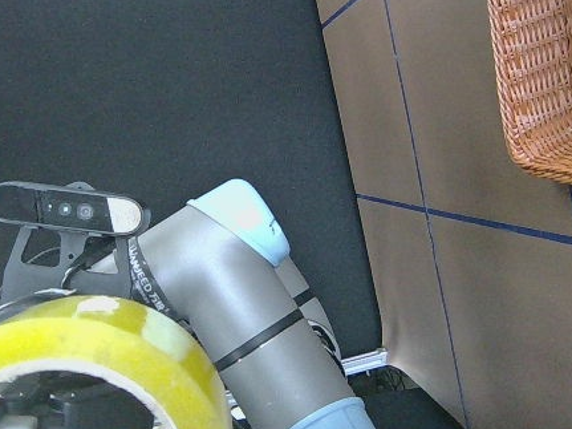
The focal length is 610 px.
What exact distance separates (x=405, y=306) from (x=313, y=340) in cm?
88.4

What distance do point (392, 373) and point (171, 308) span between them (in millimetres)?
1100

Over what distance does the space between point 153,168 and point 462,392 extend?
2.626ft

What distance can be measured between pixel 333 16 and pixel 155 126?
1.537 feet

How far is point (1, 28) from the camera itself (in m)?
1.318

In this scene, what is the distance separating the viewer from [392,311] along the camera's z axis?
1.397 meters

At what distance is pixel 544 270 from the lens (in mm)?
762

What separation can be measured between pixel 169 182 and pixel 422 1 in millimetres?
742

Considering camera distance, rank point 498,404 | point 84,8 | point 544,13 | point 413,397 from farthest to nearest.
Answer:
point 84,8
point 413,397
point 498,404
point 544,13

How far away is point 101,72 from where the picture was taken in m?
1.365

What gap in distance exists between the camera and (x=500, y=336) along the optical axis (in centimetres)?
91.3

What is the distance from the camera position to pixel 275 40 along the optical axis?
4.636 feet

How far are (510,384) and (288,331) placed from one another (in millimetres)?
605

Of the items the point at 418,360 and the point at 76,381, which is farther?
the point at 418,360

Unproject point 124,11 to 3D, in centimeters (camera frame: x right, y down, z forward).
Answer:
(-36.8, -46.2, 135.5)

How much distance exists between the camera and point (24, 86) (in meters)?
1.341

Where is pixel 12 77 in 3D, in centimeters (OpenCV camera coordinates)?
(-61.6, -30.8, 133.5)

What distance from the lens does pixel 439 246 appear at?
41.42 inches

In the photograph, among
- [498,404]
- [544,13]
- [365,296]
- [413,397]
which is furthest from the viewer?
[365,296]

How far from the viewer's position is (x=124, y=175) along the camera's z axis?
1.399m

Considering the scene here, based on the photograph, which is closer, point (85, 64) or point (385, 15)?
point (385, 15)

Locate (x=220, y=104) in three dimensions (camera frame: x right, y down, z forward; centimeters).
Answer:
(-15.1, -25.7, 141.3)

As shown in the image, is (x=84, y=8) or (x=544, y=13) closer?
(x=544, y=13)
